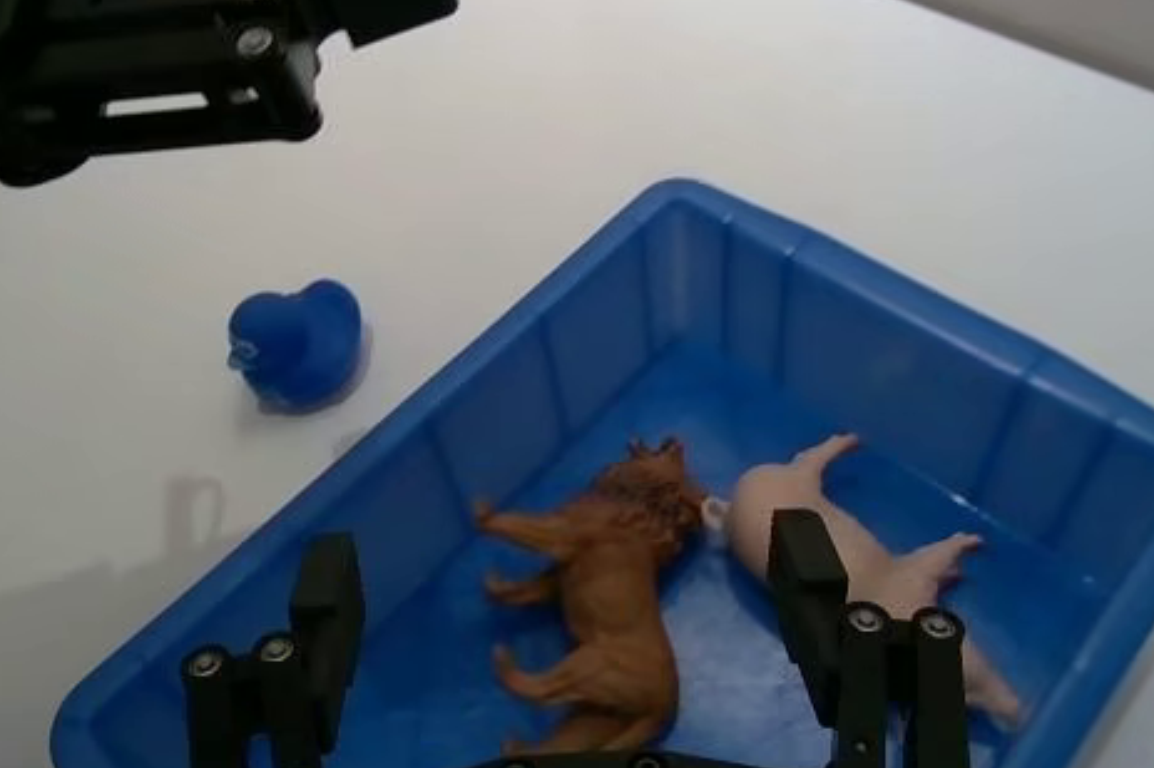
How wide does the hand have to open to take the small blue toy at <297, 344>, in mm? around 48 millimetres
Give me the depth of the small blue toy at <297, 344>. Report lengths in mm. around 351 millimetres
